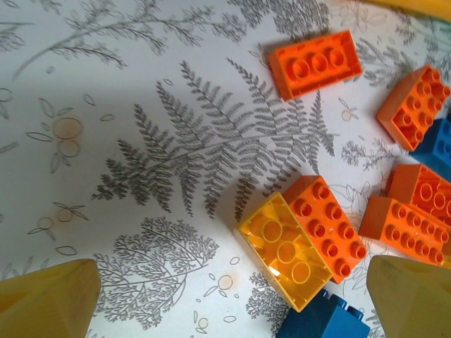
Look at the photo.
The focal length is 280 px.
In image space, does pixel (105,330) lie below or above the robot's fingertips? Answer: below
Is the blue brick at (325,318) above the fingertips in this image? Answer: no
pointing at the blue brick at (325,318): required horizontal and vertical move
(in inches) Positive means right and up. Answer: (2.1, -2.9)
